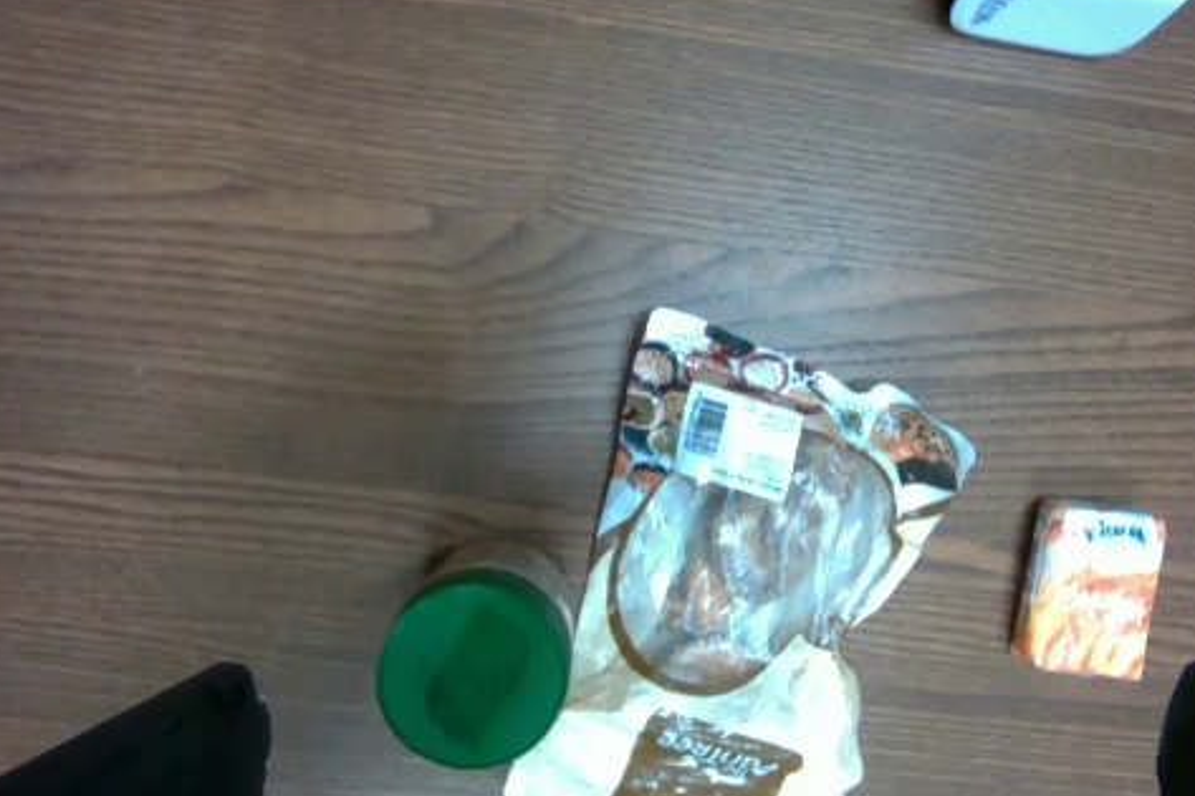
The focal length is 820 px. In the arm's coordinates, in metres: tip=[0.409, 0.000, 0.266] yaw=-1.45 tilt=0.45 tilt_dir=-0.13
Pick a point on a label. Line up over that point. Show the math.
Label: pixel (744, 433)
Spot straight below the gripper: (596, 487)
Error right in the picture: about 0.059 m
Error up in the picture: about 0.025 m
Picture right, in the arm's axes = (cos(yaw), sin(yaw)) = (cos(-1.45), sin(-1.45)) = (0.121, -0.993)
Picture up, in the arm's axes = (-sin(yaw), cos(yaw)) = (0.993, 0.121)
Move = error right * picture right + error up * picture up = 0.059 * (0.121, -0.993) + 0.025 * (0.993, 0.121) = (0.032, -0.056) m
Goal = tip + move = (0.409, 0.000) + (0.032, -0.056) = (0.441, -0.056) m
Length of the move = sqrt(0.032^2 + (-0.056)^2) = 0.064 m
Lined up already (within 0.02 m)? 0.064 >= 0.02, so no
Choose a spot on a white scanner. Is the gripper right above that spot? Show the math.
White scanner: pixel (1062, 8)
Spot straight below the gripper: (596, 487)
Error right in the picture: about 0.192 m
Error up in the picture: about 0.206 m
Picture right, in the arm's axes = (cos(yaw), sin(yaw)) = (cos(-1.45), sin(-1.45)) = (0.121, -0.993)
Picture up, in the arm's axes = (-sin(yaw), cos(yaw)) = (0.993, 0.121)
Move = error right * picture right + error up * picture up = 0.192 * (0.121, -0.993) + 0.206 * (0.993, 0.121) = (0.228, -0.166) m
Goal = tip + move = (0.409, 0.000) + (0.228, -0.166) = (0.637, -0.166) m
Length of the move = sqrt(0.228^2 + (-0.166)^2) = 0.282 m
Lined up (within 0.02 m)? 0.282 >= 0.02, so no
